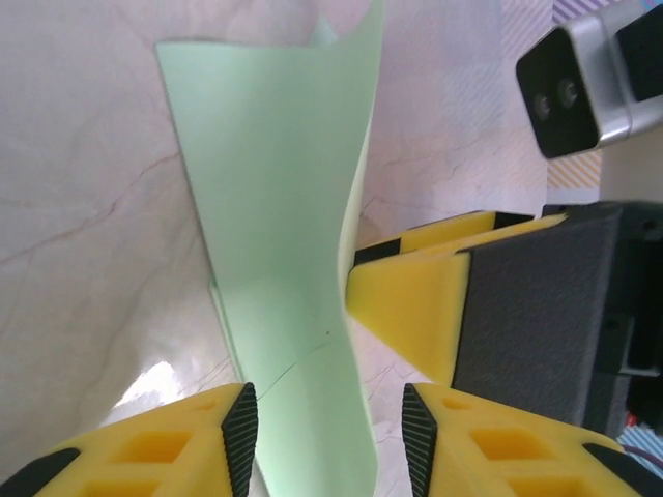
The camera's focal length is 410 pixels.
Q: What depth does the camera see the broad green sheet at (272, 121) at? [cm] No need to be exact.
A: Estimated at 13 cm.
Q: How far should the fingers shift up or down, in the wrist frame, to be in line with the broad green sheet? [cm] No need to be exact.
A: 5 cm up.
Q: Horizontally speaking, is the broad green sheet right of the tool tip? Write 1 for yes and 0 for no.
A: 0
